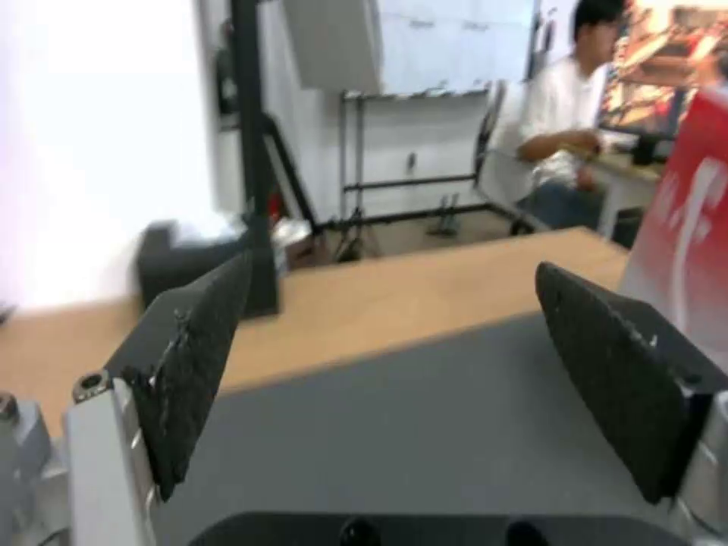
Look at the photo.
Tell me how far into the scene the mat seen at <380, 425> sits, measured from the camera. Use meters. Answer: 0.443 m
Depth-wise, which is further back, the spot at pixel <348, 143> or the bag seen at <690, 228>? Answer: the spot at pixel <348, 143>
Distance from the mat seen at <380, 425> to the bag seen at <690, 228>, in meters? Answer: 0.362 m
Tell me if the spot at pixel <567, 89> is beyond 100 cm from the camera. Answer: yes
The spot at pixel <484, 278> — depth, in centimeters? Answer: 72.8 cm
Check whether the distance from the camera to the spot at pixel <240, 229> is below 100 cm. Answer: yes
